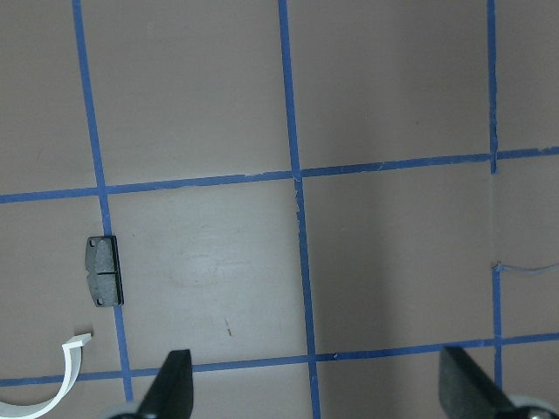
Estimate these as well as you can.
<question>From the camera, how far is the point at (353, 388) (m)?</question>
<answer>approximately 0.54 meters</answer>
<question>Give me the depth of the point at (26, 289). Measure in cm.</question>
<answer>approximately 52 centimeters</answer>
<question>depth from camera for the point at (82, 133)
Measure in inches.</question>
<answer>approximately 19 inches</answer>
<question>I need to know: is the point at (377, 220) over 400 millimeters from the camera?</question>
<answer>yes</answer>
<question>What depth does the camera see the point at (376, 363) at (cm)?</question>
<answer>approximately 54 centimeters</answer>
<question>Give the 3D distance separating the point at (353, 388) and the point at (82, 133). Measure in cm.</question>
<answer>approximately 47 centimeters</answer>
